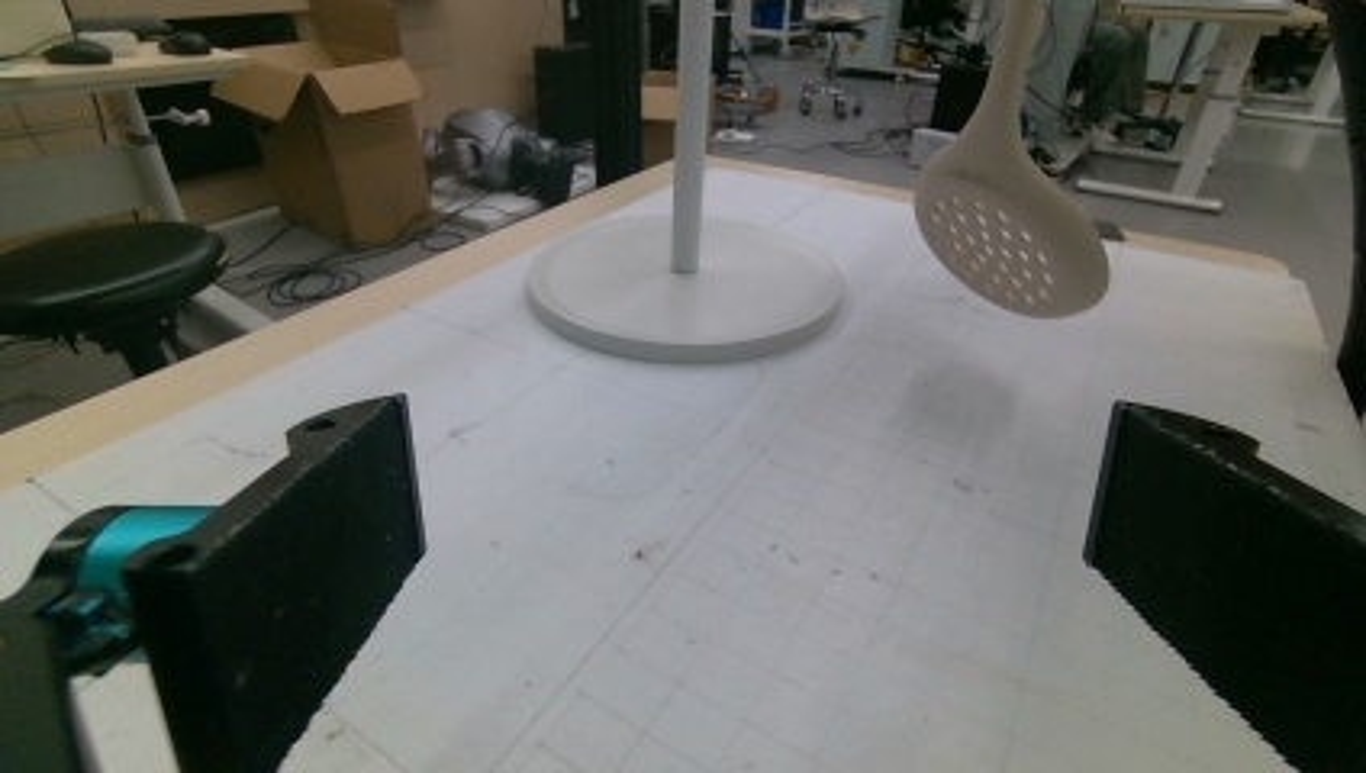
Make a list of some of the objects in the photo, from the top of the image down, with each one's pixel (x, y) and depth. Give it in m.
black computer mouse: [178, 43], 1.356 m
black computer mouse: [82, 49], 1.251 m
white desk: [1212, 111], 2.561 m
cardboard box: [339, 136], 1.938 m
white desk: [49, 191], 1.559 m
beige slotted spoon: [984, 210], 0.330 m
black stool: [120, 288], 0.934 m
white round stand: [610, 288], 0.451 m
white desk: [861, 545], 0.281 m

